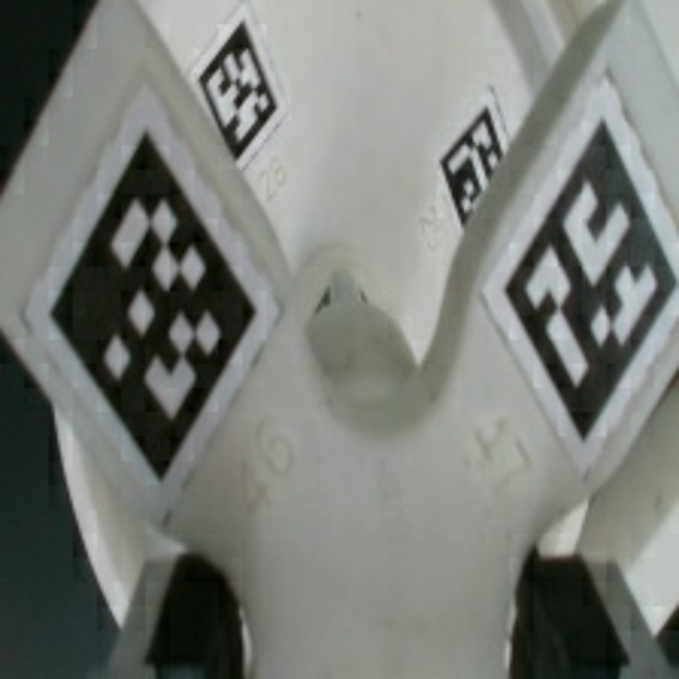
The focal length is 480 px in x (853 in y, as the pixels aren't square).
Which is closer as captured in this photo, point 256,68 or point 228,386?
point 228,386

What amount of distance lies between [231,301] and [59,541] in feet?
0.556

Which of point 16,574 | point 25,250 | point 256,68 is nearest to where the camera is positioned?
point 25,250

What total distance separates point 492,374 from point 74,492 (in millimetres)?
160

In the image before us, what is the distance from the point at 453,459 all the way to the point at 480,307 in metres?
0.013

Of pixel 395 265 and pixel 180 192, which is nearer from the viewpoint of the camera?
pixel 180 192

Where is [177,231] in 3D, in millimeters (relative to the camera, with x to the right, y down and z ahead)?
(-21, -7, 62)

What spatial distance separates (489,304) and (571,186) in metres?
0.013

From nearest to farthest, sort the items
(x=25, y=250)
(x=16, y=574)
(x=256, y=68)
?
1. (x=25, y=250)
2. (x=256, y=68)
3. (x=16, y=574)

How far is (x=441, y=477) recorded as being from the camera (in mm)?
70

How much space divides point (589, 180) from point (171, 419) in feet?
0.192

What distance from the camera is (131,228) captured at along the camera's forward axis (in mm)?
61

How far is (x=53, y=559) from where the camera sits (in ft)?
0.633

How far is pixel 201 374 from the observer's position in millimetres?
65

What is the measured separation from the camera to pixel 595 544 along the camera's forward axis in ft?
0.618

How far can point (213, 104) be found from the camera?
17.1cm

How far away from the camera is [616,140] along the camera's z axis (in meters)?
0.062

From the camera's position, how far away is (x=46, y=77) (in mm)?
170

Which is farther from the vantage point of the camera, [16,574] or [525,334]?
[16,574]

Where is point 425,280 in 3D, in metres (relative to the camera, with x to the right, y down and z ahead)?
(0.032, -0.012, 0.186)

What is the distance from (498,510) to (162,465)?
4.9cm

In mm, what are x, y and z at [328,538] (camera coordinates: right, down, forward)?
(-2, 17, 71)

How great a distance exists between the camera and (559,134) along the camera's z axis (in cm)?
6.2
